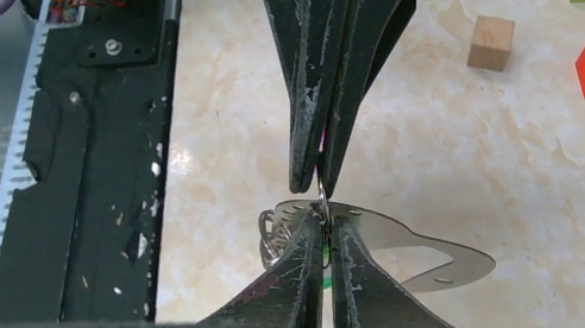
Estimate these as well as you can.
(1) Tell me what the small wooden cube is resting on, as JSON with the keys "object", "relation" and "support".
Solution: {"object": "small wooden cube", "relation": "on", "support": "cream marbled surface"}
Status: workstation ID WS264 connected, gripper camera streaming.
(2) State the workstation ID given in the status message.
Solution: The workstation ID is WS264.
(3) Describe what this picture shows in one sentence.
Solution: Worn black gripper fingers reach over a cream marbled surface where a flat silver metal piece with some looped metal beside it lies, with a small wooden block farther off and a black rail-like part on the left.
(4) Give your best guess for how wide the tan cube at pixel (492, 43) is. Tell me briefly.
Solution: Around 3.1cm across.
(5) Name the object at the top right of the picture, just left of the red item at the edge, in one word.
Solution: cube
